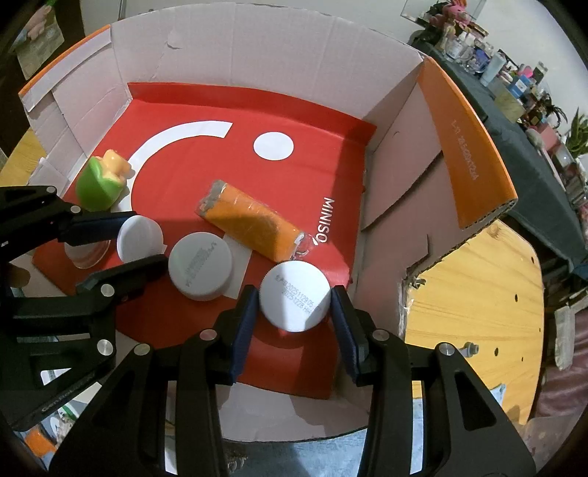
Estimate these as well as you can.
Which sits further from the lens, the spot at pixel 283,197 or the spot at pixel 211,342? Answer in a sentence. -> When the spot at pixel 211,342 and the spot at pixel 283,197 are compared by camera distance, the farther is the spot at pixel 283,197.
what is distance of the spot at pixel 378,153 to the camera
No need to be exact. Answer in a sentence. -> The distance between the lens and the spot at pixel 378,153 is 0.17 metres.
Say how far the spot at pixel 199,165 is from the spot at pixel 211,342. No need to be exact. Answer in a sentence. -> As the crow flies, the spot at pixel 199,165 to the spot at pixel 211,342 is 0.13 metres.
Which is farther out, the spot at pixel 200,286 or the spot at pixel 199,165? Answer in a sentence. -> Of the spot at pixel 200,286 and the spot at pixel 199,165, the one farther from the camera is the spot at pixel 199,165.
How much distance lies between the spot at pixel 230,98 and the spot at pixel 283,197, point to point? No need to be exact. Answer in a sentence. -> The distance separating the spot at pixel 230,98 and the spot at pixel 283,197 is roughly 0.11 metres.
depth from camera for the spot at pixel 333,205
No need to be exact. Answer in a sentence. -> The camera sees the spot at pixel 333,205 at a depth of 0.16 metres.
